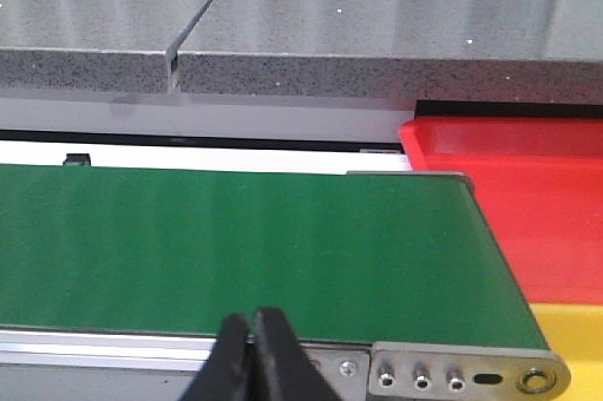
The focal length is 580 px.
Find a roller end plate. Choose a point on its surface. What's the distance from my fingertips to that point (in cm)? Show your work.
Where the fingertips would meet: at (262, 357), depth ≈ 11.7 cm
Roller end plate: at (464, 369), depth ≈ 24.2 cm
Forward = object depth - fingertip depth = 24.2 - 11.7 = 12.5 cm
Right of the fingertips ≈ 8.6 cm
Down from the fingertips ≈ 3.9 cm
Straight-line distance = √(forward² + right² + down²) = √(12.5² + 8.6² + 3.9²) = 15.7 cm
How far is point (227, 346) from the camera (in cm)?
9.7
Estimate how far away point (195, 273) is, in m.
0.288
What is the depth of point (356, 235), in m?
0.314
